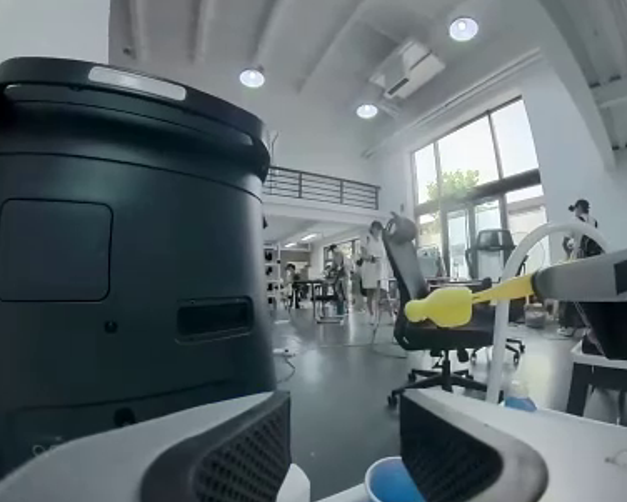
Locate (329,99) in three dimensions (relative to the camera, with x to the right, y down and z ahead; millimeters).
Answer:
(328, -3785, 5800)

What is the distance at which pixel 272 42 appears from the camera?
165.10 inches

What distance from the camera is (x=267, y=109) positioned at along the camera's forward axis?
5.309 metres

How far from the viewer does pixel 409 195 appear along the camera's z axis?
19.195 ft

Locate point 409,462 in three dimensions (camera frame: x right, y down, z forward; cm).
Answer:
(3.5, 8.2, 7.4)

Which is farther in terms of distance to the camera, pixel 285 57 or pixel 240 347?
pixel 285 57

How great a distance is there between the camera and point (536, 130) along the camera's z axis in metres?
3.103

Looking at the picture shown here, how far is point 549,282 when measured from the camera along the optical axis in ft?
0.431

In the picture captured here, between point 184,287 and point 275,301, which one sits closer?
point 184,287

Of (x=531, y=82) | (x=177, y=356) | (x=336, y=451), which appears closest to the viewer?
(x=177, y=356)

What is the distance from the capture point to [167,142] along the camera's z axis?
0.336 m

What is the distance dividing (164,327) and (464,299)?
35.4 centimetres

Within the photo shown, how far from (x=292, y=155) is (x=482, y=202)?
14.180ft

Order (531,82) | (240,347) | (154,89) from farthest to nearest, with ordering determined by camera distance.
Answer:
(531,82)
(240,347)
(154,89)

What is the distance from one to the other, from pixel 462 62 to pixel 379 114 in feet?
8.249

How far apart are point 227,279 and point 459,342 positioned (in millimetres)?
1167

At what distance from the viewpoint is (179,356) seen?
31.6 cm

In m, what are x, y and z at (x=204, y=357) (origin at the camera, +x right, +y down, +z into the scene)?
(-0.163, 0.154, 0.340)

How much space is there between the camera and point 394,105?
5.477m

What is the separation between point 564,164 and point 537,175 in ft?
2.261

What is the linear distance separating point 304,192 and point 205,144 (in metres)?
5.731

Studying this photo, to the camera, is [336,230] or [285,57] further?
[336,230]

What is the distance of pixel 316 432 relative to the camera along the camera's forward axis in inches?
41.89
